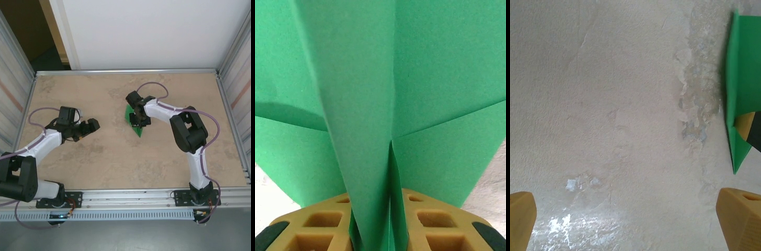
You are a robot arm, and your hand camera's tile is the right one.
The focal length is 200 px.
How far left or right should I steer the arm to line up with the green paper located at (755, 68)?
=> Right: 16.5 centimetres.
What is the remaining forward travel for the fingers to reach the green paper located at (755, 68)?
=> About 19.1 centimetres.
